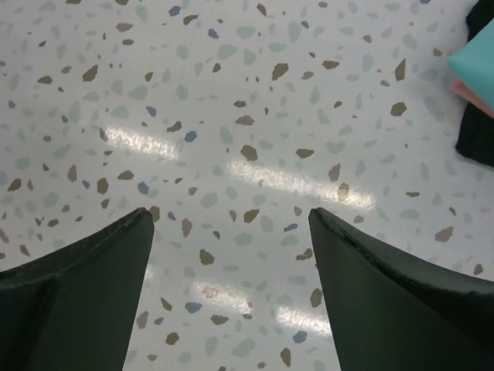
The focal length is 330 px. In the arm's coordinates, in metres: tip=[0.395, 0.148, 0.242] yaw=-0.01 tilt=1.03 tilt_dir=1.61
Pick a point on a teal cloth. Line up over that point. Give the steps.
Teal cloth: pixel (472, 63)
Spot straight below the gripper: (247, 221)
Error right in the picture: about 0.208 m
Error up in the picture: about 0.139 m
Picture right, in the arm's axes = (cos(yaw), sin(yaw)) = (cos(-0.01), sin(-0.01)) = (1.000, -0.010)
Picture up, in the arm's axes = (-sin(yaw), cos(yaw)) = (0.010, 1.000)
Move = error right * picture right + error up * picture up = 0.208 * (1.000, -0.010) + 0.139 * (0.010, 1.000) = (0.209, 0.137) m
New position = tip + move = (0.395, 0.148) + (0.209, 0.137) = (0.604, 0.285) m
Distance to move = sqrt(0.209^2 + 0.137^2) = 0.250 m
Lined up before the move (within 0.02 m)? 0.250 >= 0.02, so no
